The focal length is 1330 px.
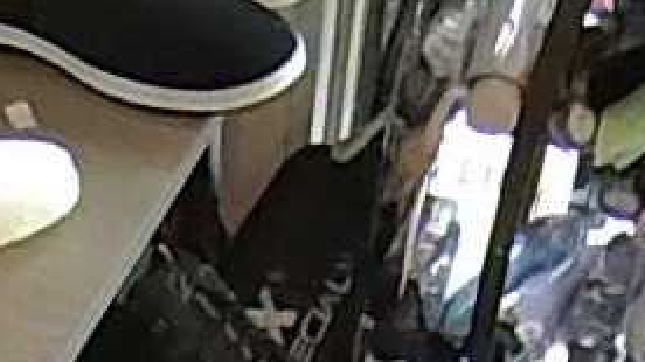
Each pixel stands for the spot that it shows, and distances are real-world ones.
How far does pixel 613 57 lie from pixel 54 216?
459 mm

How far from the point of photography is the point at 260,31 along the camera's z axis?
71.8cm

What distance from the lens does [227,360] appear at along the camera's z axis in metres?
1.003

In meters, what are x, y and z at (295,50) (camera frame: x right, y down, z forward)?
(-0.015, -0.070, 0.711)

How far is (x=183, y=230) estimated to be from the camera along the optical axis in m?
1.189

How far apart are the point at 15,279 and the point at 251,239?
21.70 inches

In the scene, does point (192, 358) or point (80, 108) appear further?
point (192, 358)

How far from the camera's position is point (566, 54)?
0.946 m

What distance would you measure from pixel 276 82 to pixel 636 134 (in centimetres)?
28.9

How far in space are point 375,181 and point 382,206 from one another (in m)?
0.030

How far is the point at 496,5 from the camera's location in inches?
44.19

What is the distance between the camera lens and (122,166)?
0.683m

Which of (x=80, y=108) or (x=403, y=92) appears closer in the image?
(x=80, y=108)

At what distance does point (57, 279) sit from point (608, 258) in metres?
0.718

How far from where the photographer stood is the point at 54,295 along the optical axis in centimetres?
59.7

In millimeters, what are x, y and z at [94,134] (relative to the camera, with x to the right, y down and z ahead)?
(-123, -25, 710)

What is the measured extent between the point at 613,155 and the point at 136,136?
34.4 centimetres

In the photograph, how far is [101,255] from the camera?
618mm

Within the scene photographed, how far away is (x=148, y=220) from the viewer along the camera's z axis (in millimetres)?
647

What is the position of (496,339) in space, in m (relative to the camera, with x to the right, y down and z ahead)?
(0.138, 0.127, 1.071)
